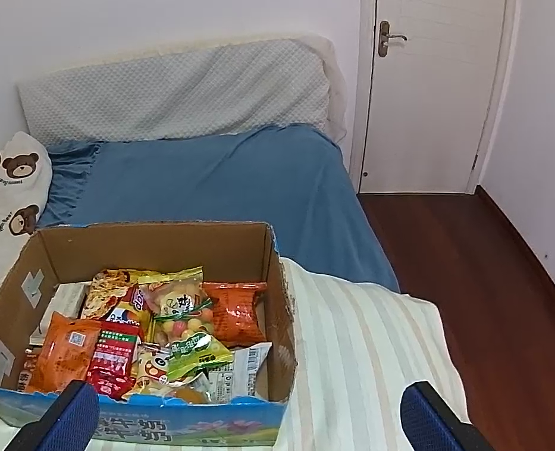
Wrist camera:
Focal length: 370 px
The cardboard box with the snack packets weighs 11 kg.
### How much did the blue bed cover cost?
I can't tell what the blue cover cost from the photo.

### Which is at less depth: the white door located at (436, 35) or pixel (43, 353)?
pixel (43, 353)

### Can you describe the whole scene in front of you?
I'm looking at a room with pale walls, a dark reddish-brown floor and a closed white door at the back. An open cardboard box filled with brightly coloured packets sits on a pale striped cloth in front of me. Behind it is a bed or couch with a blue cover and a whitish textured cloth over its back, and a pale fabric item with bear faces is at the left.

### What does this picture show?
It shows an open cardboard box of colourful packaged snacks on a striped cloth, with a blue-covered bed and a white door behind it.

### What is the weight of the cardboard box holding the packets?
The cardboard box weighs 11 kg.

